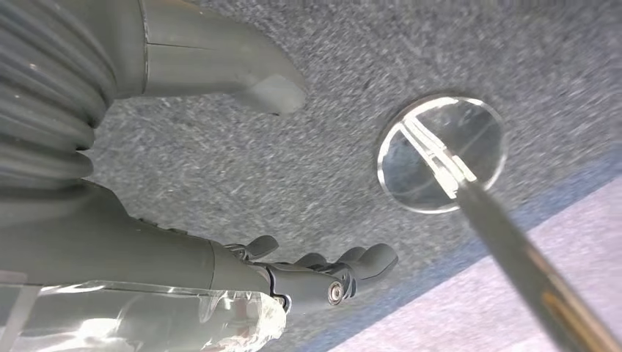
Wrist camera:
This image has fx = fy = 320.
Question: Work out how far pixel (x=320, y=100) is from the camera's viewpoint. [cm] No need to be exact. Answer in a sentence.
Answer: The photo places pixel (x=320, y=100) at a depth of 69 centimetres.

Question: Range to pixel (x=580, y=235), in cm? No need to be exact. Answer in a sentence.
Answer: Pixel (x=580, y=235) appears at a camera distance of 95 centimetres.

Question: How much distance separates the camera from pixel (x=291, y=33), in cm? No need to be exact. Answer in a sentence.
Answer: From where the picture was taken, pixel (x=291, y=33) is about 62 centimetres away.

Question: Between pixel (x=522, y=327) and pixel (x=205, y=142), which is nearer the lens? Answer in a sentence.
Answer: When pixel (x=205, y=142) and pixel (x=522, y=327) are compared by distance to the camera, the closer is pixel (x=205, y=142).

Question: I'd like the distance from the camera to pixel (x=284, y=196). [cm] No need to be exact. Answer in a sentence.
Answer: Pixel (x=284, y=196) has a depth from the camera of 80 centimetres.

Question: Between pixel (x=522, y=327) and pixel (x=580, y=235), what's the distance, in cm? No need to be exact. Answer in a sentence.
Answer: The Euclidean distance from pixel (x=522, y=327) to pixel (x=580, y=235) measures 40 centimetres.

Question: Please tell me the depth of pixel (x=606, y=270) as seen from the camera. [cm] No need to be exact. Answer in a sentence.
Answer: From where the picture was taken, pixel (x=606, y=270) is about 103 centimetres away.

